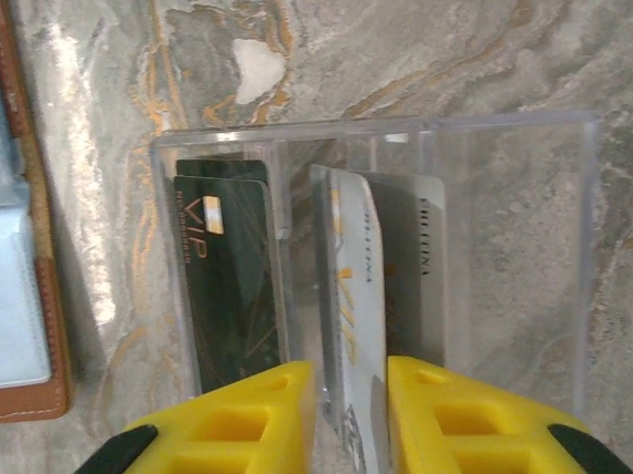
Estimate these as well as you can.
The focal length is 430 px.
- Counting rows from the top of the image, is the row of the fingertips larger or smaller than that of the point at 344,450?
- The row number is smaller for the fingertips.
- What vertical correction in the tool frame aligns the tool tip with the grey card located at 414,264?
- The gripper should go 0.9 inches up.
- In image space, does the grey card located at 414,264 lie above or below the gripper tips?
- The grey card located at 414,264 appears above the gripper tips in the image.
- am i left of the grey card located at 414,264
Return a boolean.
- True
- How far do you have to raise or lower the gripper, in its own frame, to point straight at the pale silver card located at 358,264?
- The gripper should go 0.9 inches up.
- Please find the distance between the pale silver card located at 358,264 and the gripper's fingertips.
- Something like 0.9 inches.
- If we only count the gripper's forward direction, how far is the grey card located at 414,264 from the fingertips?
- That'd be 0.3 inches.
